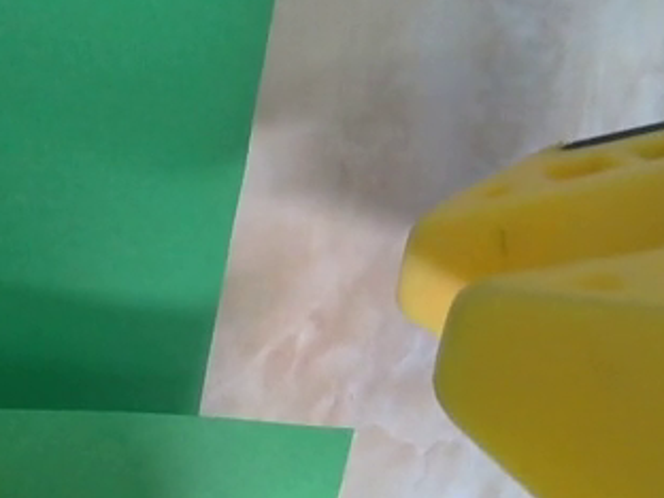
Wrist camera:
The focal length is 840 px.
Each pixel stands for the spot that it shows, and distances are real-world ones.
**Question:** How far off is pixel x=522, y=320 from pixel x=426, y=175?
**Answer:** 0.10 metres

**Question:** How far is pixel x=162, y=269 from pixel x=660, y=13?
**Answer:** 0.20 metres

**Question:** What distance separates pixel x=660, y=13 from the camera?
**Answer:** 0.27 metres

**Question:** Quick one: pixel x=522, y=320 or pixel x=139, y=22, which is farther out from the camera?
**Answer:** Pixel x=139, y=22

